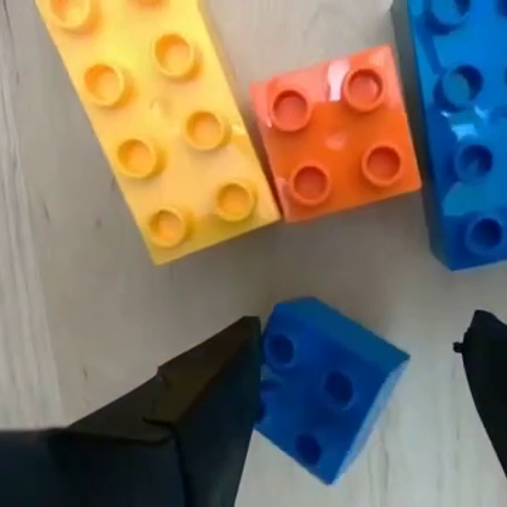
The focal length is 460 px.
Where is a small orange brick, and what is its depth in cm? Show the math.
Location: (338, 130)
Opposite edges: (318, 64), (357, 206)
Apparent size = sqrt((357 - 318)^2 + (206 - 64)^2) = 147 px
Actual size: about 3.0 cm
Depth = focal length * actual size / apparent size = 460 * 3.0 / 147 = 9.4 cm
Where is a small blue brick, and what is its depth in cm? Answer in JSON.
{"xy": [324, 383], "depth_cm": 10.3}
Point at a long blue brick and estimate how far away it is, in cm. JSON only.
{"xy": [495, 127], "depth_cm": 9.4}
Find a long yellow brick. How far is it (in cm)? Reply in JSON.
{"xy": [154, 127], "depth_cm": 9.5}
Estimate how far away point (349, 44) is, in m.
0.111
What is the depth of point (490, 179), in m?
0.096
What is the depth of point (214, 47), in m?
0.096
